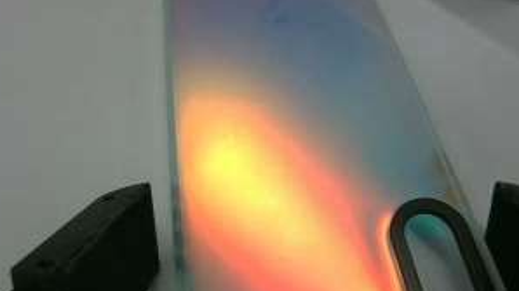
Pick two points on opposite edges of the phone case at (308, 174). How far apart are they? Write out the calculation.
Real span ≈ 8.0 cm
Edges: (173, 180), (448, 168)
Apparent span = sqrt((448 - 173)^2 + (180 - 168)^2) = 275 px
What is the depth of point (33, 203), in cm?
11.0
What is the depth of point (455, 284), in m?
0.088
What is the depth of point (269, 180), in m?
0.110
